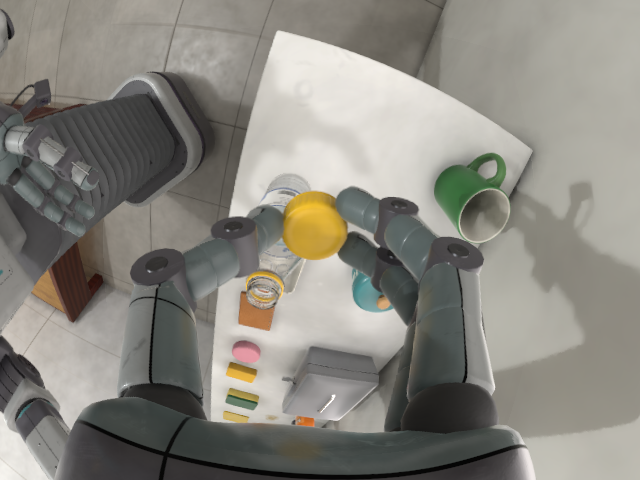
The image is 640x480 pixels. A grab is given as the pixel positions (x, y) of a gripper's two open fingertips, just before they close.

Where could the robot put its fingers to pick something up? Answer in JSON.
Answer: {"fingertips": [[228, 343], [265, 353]]}

